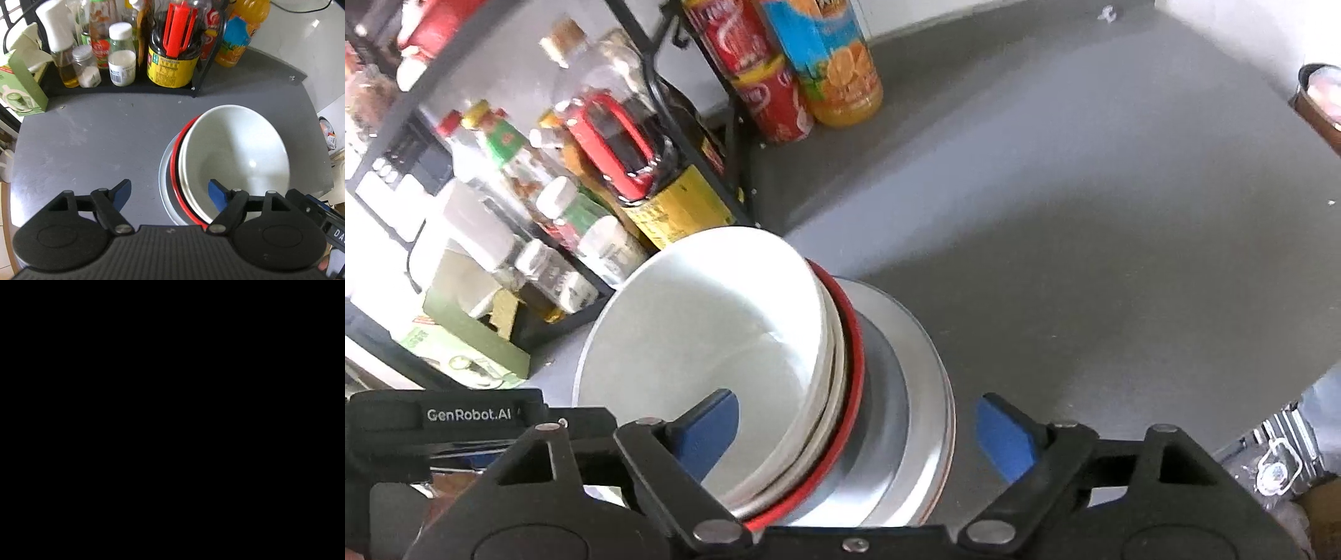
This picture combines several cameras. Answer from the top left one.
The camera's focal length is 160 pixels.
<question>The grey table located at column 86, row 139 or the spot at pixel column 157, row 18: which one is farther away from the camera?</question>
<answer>the grey table located at column 86, row 139</answer>
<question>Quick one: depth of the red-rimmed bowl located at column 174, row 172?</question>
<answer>16.9 cm</answer>
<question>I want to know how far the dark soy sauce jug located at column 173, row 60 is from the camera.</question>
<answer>24.4 cm</answer>
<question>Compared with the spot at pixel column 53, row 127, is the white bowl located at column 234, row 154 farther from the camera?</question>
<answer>no</answer>
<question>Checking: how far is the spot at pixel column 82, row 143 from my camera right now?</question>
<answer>27.0 cm</answer>
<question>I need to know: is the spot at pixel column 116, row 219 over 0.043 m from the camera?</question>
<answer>yes</answer>
